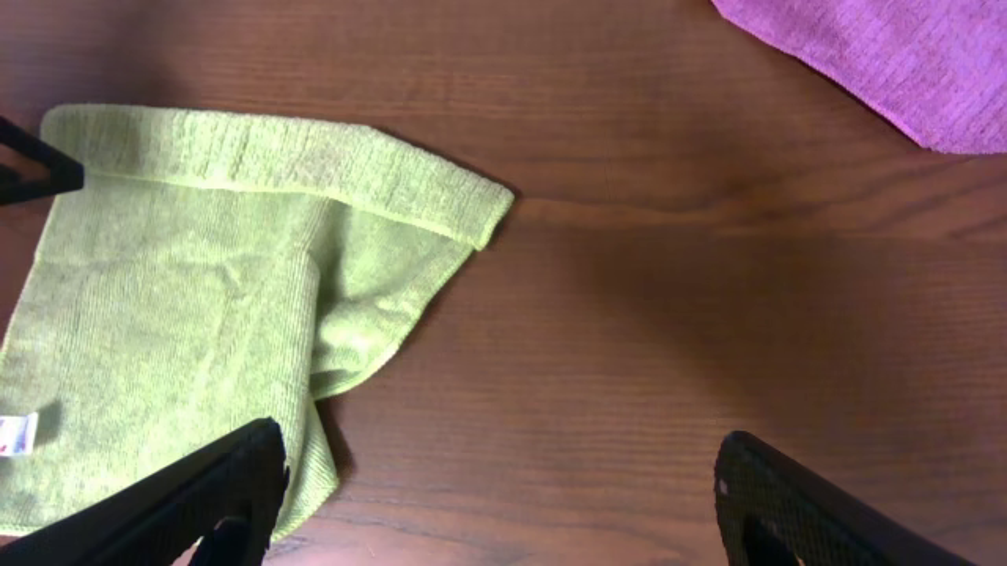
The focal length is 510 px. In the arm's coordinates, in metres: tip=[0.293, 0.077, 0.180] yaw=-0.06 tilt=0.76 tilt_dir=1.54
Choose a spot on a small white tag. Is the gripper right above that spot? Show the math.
Small white tag: at (22, 431)
Going straight down, the gripper lands at: (511, 461)
Offset right in the image ≈ -0.268 m
Offset up in the image ≈ 0.013 m
Image right, in the arm's axes = (cos(yaw), sin(yaw)) = (cos(-0.06), sin(-0.06)) = (0.998, -0.060)
Image up, in the arm's axes = (-sin(yaw), cos(yaw)) = (0.060, 0.998)
Move = offset right × image right + offset up × image up = -0.268 × (0.998, -0.060) + 0.013 × (0.060, 0.998) = (-0.267, 0.029) m
Goal = tip + move = (0.293, 0.077) + (-0.267, 0.029) = (0.026, 0.106) m
Length of the move = √((-0.267)² + 0.029²) = 0.269 m
Lined up (within 0.02 m)? 0.269 ≥ 0.02, so no
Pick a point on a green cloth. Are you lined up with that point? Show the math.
Green cloth: at (254, 249)
Going straight down, the gripper lands at: (511, 461)
Offset right in the image ≈ -0.153 m
Offset up in the image ≈ 0.119 m
Image right, in the arm's axes = (cos(yaw), sin(yaw)) = (cos(-0.06), sin(-0.06)) = (0.998, -0.060)
Image up, in the arm's axes = (-sin(yaw), cos(yaw)) = (0.060, 0.998)
Move = offset right × image right + offset up × image up = -0.153 × (0.998, -0.060) + 0.119 × (0.060, 0.998) = (-0.146, 0.128) m
Goal = tip + move = (0.293, 0.077) + (-0.146, 0.128) = (0.147, 0.205) m
Length of the move = √((-0.146)² + 0.128²) = 0.194 m
Lined up (within 0.02 m)? 0.194 ≥ 0.02, so no
